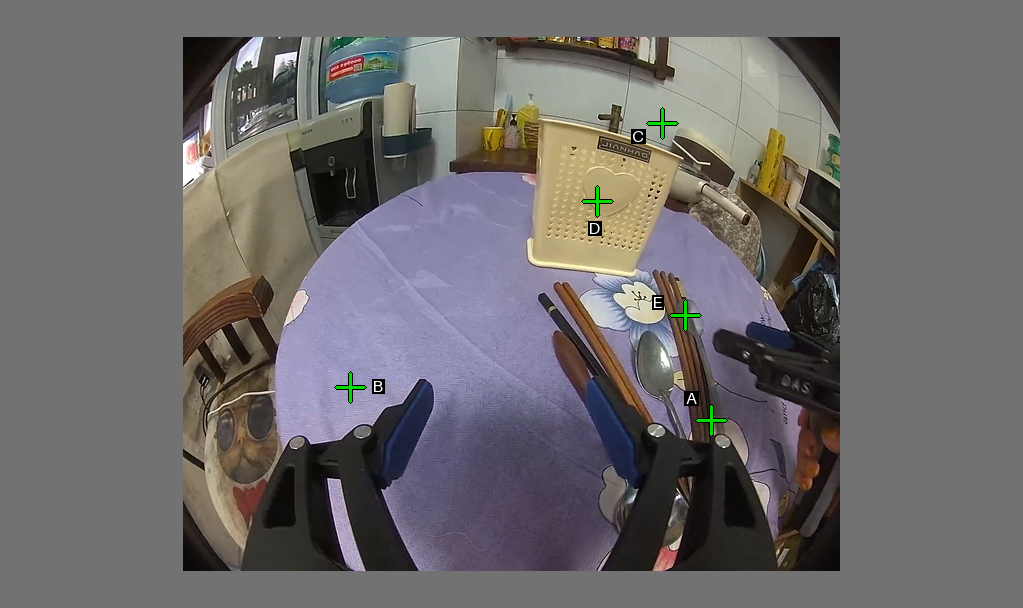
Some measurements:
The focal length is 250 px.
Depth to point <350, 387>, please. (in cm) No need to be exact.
15
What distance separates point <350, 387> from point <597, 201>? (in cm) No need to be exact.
26
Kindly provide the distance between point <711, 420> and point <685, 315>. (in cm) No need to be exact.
11
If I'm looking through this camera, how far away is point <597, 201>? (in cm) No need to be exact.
21
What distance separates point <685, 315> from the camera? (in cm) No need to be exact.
21
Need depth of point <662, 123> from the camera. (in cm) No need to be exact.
73
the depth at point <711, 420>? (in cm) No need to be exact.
14
